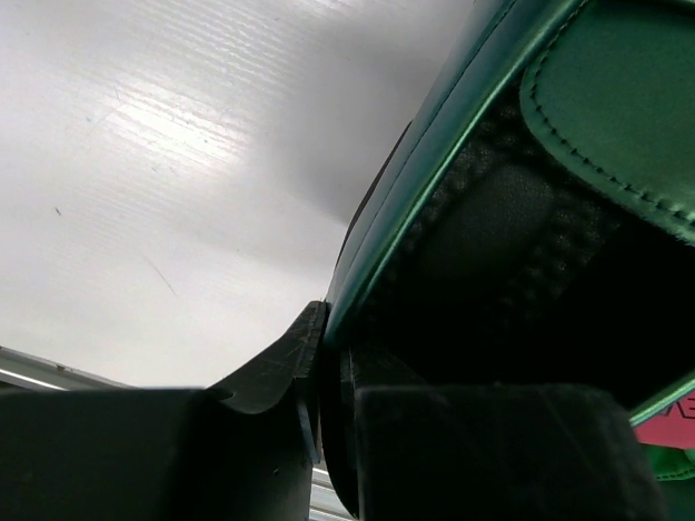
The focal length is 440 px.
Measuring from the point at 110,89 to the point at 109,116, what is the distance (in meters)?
0.012

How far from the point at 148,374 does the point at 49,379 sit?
6.2 centimetres

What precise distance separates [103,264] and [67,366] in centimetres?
8.4

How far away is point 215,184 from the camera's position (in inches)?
8.72

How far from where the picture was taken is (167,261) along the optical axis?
242 mm

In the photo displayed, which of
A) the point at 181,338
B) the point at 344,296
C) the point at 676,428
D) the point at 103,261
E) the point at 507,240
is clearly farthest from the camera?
the point at 181,338

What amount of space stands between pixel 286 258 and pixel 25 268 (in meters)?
0.146

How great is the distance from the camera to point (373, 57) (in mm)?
195

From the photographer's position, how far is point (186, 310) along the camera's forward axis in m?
0.257

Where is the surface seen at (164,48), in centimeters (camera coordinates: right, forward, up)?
(-8.1, 19.2, 9.4)

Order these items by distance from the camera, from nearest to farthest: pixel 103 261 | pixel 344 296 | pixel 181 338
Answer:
pixel 344 296 → pixel 103 261 → pixel 181 338

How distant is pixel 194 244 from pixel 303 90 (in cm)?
10.1

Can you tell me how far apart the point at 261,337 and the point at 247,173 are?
102mm

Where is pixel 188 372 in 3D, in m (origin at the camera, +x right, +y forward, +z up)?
(-0.102, 0.279, -0.072)

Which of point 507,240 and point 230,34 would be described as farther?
point 230,34

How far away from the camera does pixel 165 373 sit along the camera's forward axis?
0.917 ft

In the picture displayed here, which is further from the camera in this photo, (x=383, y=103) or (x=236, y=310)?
(x=236, y=310)

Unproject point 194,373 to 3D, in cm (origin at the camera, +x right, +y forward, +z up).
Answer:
(-9.9, 28.0, -7.3)

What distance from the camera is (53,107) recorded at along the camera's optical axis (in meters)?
0.203

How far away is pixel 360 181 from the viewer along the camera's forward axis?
222mm

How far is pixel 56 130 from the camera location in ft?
0.681

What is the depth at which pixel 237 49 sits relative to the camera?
193mm

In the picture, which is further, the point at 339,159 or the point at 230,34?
the point at 339,159
